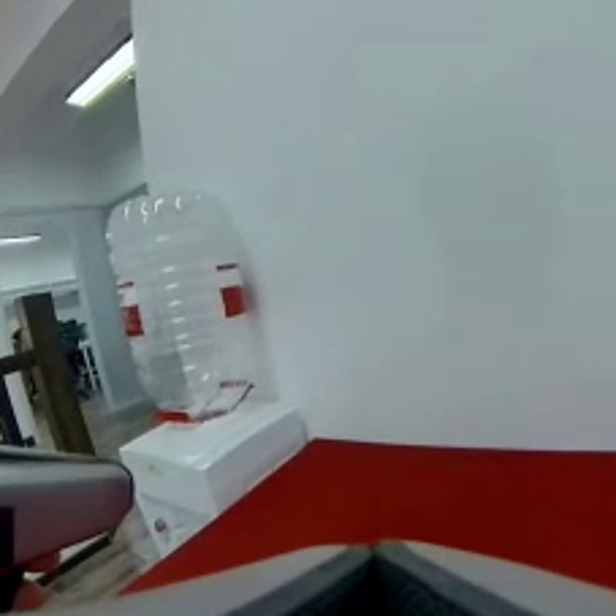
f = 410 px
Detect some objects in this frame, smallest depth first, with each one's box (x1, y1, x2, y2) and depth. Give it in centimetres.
white box: [119, 402, 307, 554]; 68.9 cm
clear plastic water bottle: [109, 193, 255, 423]; 70.2 cm

